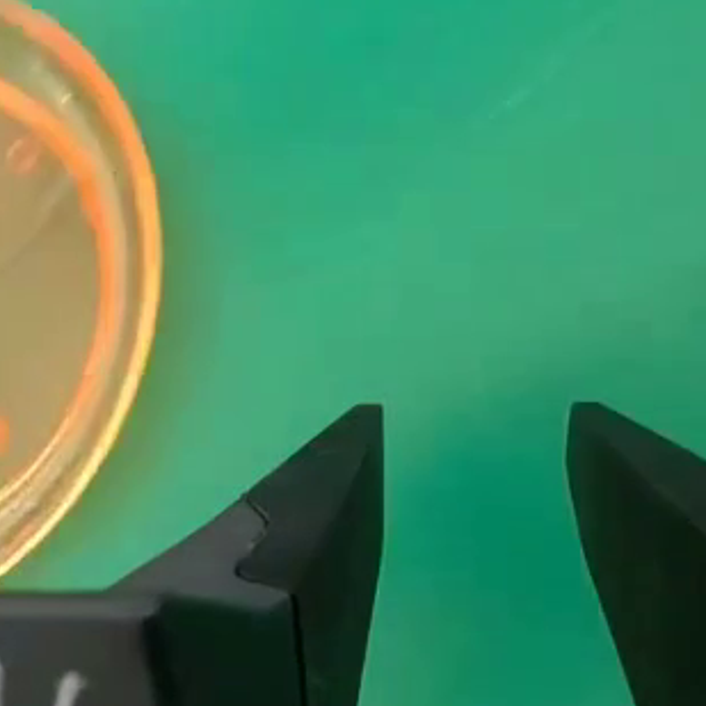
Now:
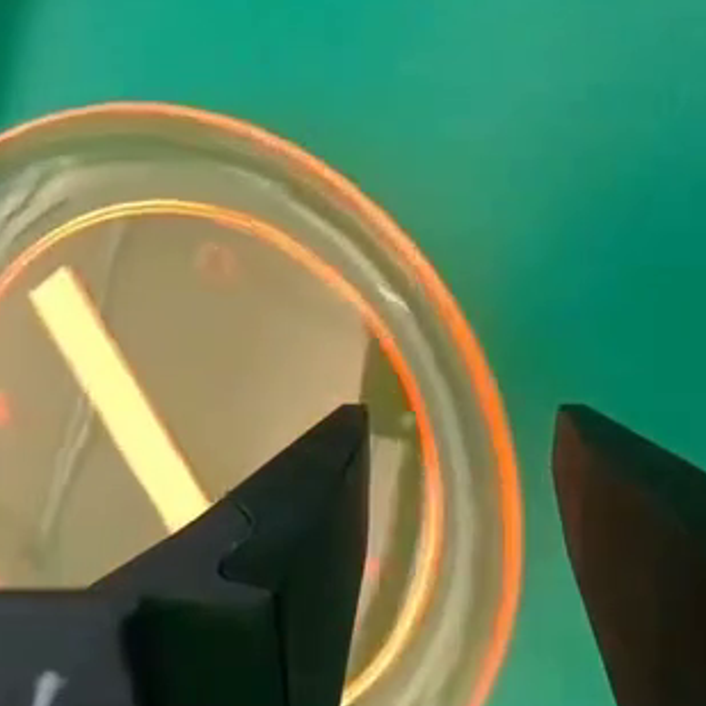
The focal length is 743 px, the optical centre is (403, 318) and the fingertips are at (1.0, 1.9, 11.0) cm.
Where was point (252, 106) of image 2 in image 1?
[114, 51]
